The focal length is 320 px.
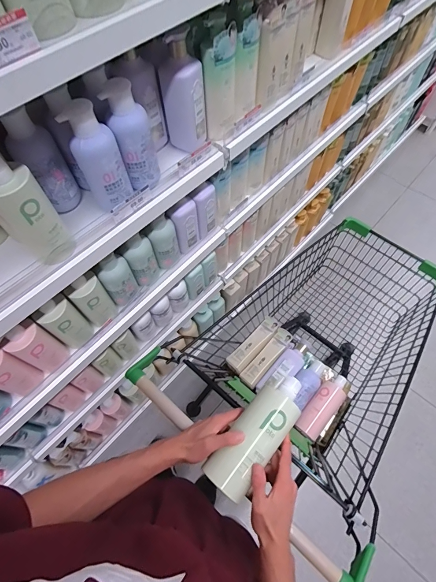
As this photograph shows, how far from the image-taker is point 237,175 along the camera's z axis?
3.185 ft

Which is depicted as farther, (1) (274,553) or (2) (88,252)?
(2) (88,252)

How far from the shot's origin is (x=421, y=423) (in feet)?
4.55

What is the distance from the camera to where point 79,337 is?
817mm

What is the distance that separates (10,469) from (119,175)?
92.8 cm

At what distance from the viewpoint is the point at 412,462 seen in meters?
1.35

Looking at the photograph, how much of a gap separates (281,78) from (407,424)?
1.43 metres

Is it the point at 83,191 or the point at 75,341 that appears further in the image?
the point at 75,341

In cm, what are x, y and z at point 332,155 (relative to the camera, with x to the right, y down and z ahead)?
(52.9, -62.3, 149.1)

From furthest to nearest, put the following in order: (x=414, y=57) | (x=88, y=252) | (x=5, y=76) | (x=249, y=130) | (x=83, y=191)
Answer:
(x=414, y=57) > (x=249, y=130) > (x=83, y=191) > (x=88, y=252) > (x=5, y=76)

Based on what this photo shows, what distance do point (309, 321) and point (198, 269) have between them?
0.47 m

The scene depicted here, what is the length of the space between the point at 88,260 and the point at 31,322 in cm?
19.8

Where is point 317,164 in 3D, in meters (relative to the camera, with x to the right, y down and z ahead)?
(0.434, -0.551, 1.407)

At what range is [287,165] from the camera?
3.789 feet

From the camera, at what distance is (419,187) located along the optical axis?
7.029ft

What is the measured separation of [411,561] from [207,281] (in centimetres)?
129.7

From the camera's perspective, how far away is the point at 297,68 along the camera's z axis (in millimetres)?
851

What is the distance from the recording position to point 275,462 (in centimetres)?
53.9

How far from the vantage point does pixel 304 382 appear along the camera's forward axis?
1028 mm

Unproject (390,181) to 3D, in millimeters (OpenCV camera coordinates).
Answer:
(1134, -718, 2119)

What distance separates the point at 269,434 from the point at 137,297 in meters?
0.53

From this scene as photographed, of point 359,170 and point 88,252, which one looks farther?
point 359,170

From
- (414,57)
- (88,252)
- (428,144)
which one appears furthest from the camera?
(428,144)
